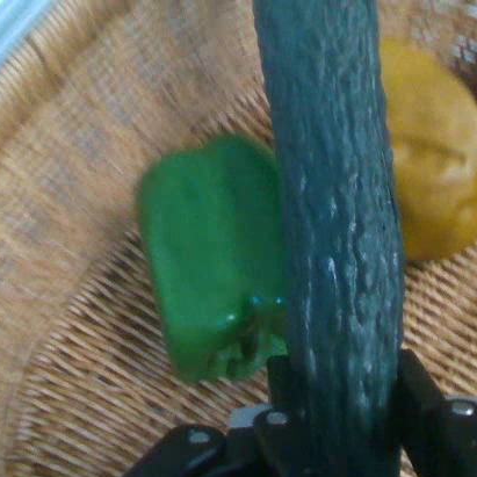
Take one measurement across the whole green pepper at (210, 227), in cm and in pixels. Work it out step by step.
Physical size: about 8.4 cm
Opposite edges: (204, 146), (221, 376)
Apparent size = sqrt((221 - 204)^2 + (376 - 146)^2) = 231 px
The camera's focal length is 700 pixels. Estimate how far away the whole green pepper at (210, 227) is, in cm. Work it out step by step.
Distance = focal length * physical size / apparent size = 700 * 8.4 / 231 = 25.5 cm
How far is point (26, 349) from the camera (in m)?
0.280
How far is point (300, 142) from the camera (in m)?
0.166
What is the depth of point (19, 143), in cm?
26.8
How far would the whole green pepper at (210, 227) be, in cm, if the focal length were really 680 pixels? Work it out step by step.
Distance = focal length * physical size / apparent size = 680 * 8.4 / 231 = 24.7 cm
